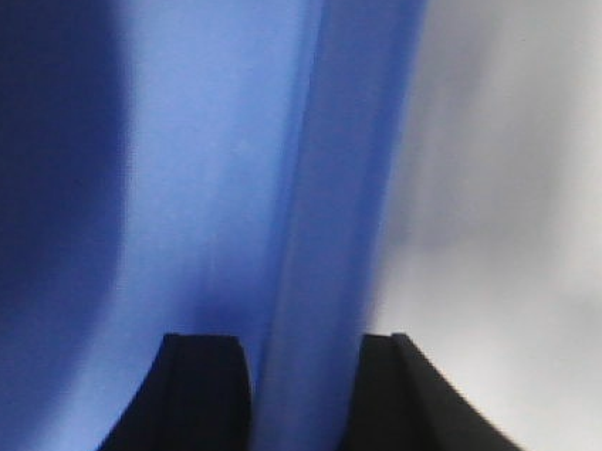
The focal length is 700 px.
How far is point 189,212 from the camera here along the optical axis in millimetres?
128

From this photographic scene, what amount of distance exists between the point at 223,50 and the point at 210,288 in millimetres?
43

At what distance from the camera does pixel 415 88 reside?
6.61 inches

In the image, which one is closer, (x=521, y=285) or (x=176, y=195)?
(x=176, y=195)

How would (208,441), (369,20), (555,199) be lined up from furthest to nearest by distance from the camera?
(555,199)
(369,20)
(208,441)

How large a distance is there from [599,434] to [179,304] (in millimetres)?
106

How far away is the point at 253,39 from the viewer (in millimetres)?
120

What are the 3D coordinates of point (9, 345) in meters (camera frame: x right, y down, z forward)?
(-0.052, 0.021, 0.126)

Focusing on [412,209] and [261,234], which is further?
[412,209]

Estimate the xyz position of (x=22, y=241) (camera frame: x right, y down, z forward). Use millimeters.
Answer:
(-50, 3, 125)

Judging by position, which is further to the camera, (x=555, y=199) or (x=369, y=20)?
(x=555, y=199)

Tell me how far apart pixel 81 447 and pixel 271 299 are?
46 mm

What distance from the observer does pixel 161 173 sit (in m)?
0.13

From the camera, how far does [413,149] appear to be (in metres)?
0.17

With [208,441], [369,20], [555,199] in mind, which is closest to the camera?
[208,441]

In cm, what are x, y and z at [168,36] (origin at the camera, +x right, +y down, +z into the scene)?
(-2.3, -3.3, 12.0)

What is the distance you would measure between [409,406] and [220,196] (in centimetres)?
5.4

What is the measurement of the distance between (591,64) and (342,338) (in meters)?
0.10

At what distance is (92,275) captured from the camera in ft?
0.42

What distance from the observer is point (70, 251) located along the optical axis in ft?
0.42

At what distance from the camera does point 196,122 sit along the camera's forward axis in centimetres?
12.4

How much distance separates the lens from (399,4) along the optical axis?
12.0cm

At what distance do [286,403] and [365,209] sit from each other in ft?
0.13
